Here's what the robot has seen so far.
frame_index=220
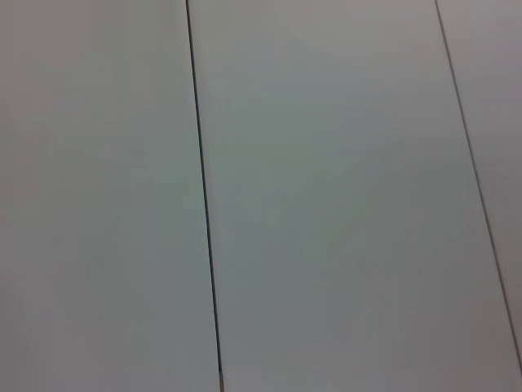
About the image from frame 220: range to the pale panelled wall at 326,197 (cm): 66.9
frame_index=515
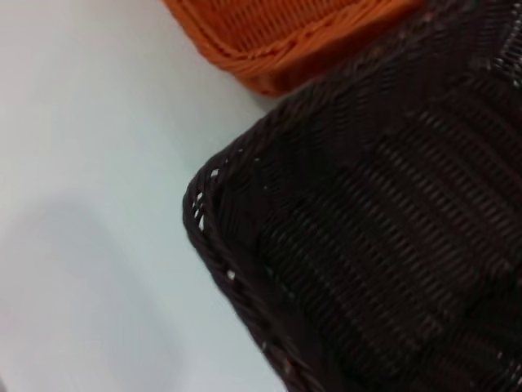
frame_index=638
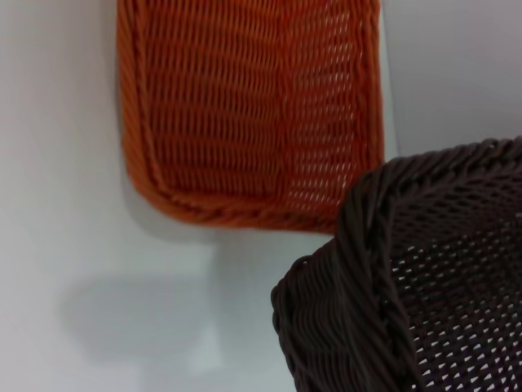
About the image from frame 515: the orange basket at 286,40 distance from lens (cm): 30.8
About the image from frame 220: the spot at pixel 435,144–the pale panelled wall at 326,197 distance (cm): 19.5
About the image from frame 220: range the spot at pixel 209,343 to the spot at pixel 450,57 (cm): 55.9
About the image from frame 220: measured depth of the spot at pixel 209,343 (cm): 58.5
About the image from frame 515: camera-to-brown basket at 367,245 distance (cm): 33.6
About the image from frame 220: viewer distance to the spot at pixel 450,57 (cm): 77.5
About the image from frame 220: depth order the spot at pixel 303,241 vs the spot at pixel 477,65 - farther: spot at pixel 477,65
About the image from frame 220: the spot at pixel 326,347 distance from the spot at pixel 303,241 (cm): 13.3
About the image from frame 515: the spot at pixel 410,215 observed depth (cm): 34.0
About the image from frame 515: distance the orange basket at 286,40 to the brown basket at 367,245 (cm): 14.4
